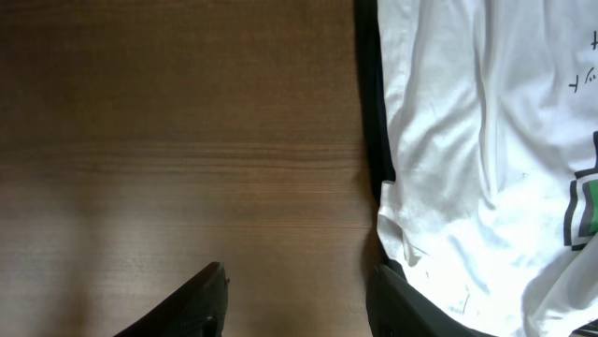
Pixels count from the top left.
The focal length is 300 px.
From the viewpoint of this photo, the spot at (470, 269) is 28.6 cm away.
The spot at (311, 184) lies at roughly 33.8 cm from the camera.
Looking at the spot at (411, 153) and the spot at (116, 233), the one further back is the spot at (116, 233).
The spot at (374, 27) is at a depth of 26.7 cm.
